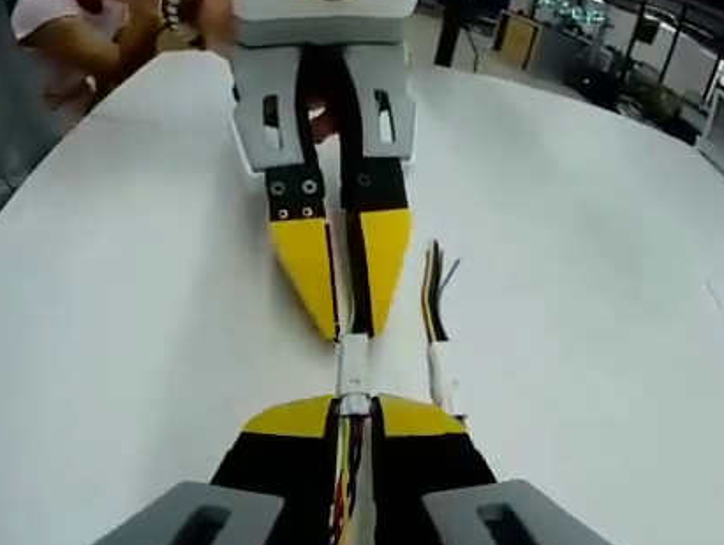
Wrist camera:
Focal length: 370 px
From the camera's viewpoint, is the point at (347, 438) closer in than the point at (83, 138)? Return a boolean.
true
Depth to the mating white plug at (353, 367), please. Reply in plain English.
The mating white plug at (353, 367) appears at a camera distance of 13.9 cm.
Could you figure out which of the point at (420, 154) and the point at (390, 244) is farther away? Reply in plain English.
When the point at (420, 154) and the point at (390, 244) are compared by camera distance, the farther is the point at (420, 154).
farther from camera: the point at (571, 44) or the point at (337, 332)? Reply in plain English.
Of the pair the point at (571, 44) and the point at (337, 332), the one farther out is the point at (571, 44).
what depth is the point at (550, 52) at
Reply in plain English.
Along the camera's viewing axis, the point at (550, 52) is 368.7 cm out.
